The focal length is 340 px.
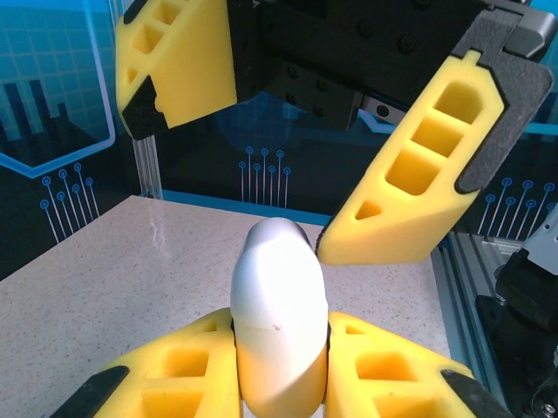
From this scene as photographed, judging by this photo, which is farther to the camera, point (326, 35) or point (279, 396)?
point (326, 35)

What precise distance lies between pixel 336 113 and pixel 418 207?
0.089 m

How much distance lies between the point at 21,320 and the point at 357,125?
0.658m

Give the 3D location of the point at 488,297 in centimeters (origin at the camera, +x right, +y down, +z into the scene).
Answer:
(33.4, 14.2, 53.5)

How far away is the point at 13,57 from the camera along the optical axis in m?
0.531

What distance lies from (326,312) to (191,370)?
0.031 meters

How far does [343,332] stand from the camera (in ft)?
0.260

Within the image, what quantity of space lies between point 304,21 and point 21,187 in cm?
62.8

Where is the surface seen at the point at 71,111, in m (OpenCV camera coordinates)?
(-0.398, -0.187, 0.646)

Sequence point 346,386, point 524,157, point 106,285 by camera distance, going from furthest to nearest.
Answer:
point 524,157
point 106,285
point 346,386

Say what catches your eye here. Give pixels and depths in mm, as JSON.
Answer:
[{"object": "white charging case", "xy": [277, 323], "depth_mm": 66}]

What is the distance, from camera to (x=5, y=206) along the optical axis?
552mm

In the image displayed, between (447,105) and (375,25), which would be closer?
(447,105)

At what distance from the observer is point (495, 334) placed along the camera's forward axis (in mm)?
460

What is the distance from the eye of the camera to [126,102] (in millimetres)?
109

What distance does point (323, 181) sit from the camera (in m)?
0.765

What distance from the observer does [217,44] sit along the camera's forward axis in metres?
0.132

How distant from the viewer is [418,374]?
2.68 inches
